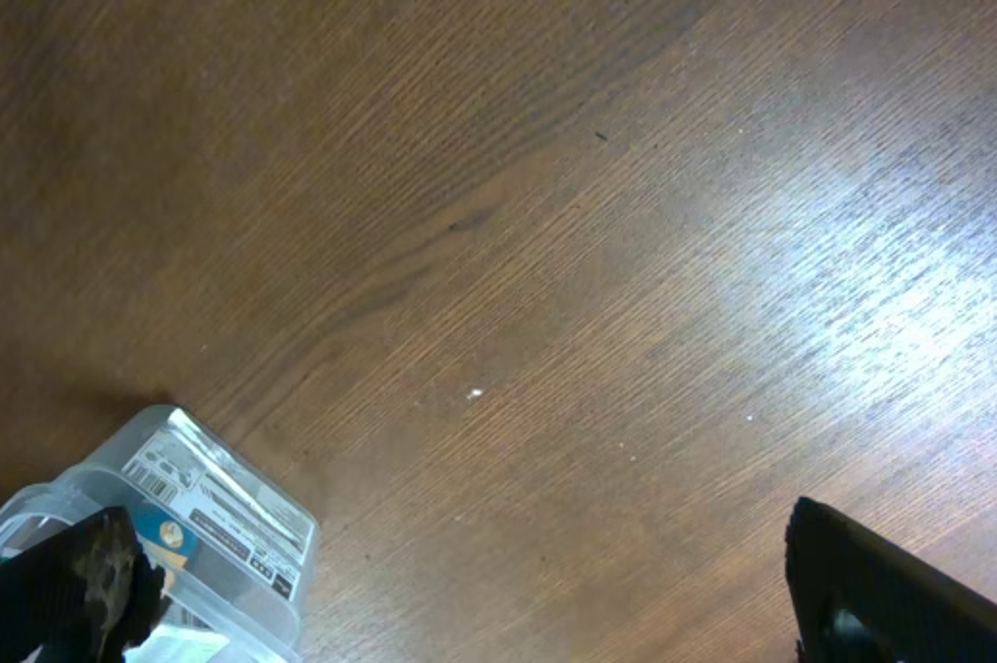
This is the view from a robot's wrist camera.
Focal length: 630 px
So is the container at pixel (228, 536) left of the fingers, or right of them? It's left for the container at pixel (228, 536).
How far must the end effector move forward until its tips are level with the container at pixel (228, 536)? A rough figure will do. Approximately 13 centimeters.
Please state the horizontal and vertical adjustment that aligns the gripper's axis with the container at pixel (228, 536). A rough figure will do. Shift 9 centimeters to the left and 13 centimeters down.
